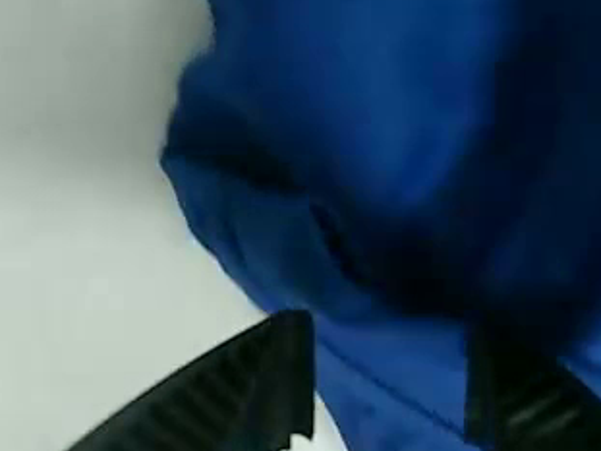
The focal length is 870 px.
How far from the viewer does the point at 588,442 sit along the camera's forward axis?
0.100 meters

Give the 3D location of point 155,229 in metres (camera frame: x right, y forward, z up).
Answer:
(-0.026, 0.160, -0.001)

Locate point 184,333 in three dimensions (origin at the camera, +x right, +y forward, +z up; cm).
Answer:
(-2.2, 16.5, -2.0)

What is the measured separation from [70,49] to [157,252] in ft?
0.126

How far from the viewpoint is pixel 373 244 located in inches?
5.68

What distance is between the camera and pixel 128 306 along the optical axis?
0.536ft

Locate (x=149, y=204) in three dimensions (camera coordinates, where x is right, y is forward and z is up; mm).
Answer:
(-27, 159, 4)

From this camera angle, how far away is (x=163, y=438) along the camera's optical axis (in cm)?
10.4

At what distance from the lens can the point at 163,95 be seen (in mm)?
154

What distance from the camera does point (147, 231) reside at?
6.30 inches

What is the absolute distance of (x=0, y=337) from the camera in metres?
0.164

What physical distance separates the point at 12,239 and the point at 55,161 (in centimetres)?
1.6

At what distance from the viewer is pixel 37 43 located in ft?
0.495

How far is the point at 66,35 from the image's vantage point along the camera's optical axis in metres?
0.151

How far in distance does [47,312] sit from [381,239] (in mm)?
64
